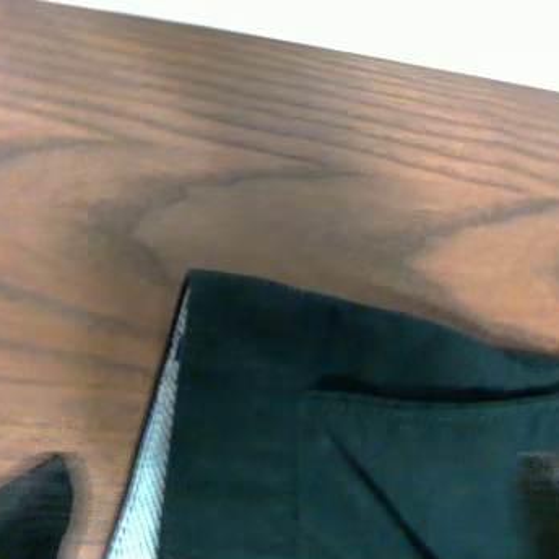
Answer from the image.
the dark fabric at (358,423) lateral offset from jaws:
2.3 centimeters right.
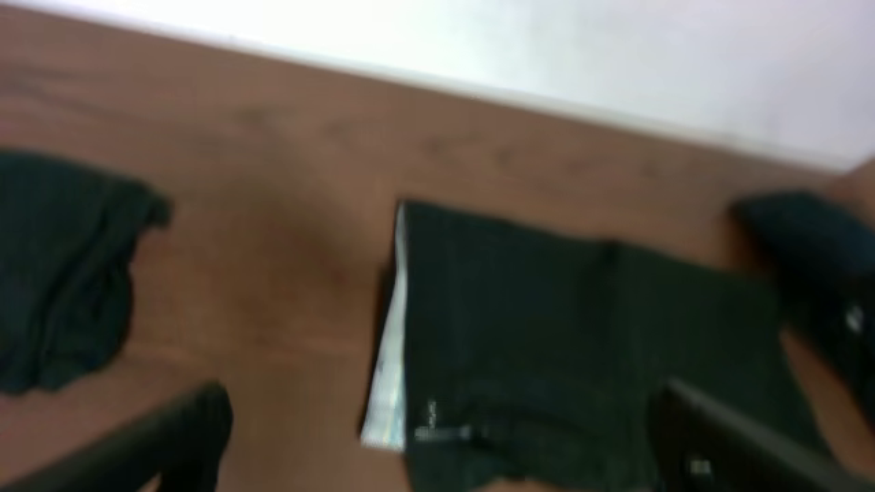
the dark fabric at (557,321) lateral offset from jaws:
11.5 centimeters right.
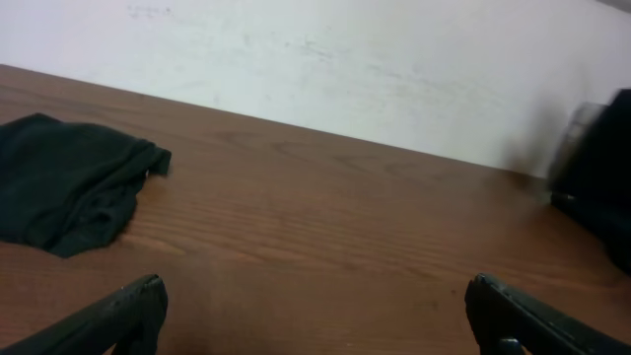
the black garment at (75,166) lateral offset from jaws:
24.1 centimeters left.
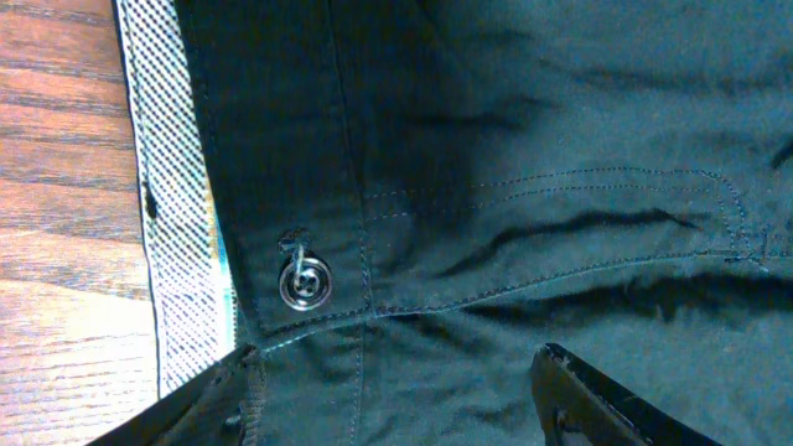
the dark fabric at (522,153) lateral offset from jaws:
4.4 centimeters right.
